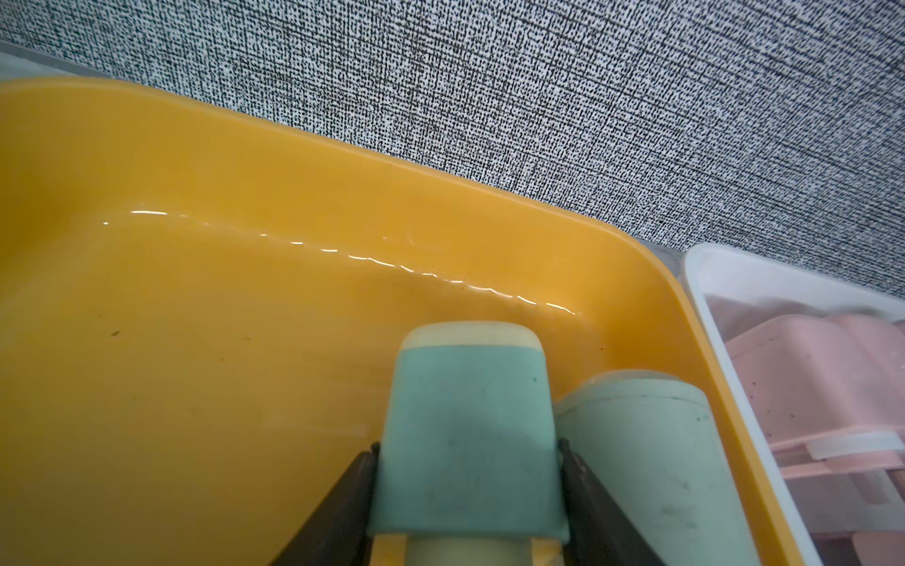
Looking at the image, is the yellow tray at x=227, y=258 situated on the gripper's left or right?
left
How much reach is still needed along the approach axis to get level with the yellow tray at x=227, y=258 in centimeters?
11.4 cm
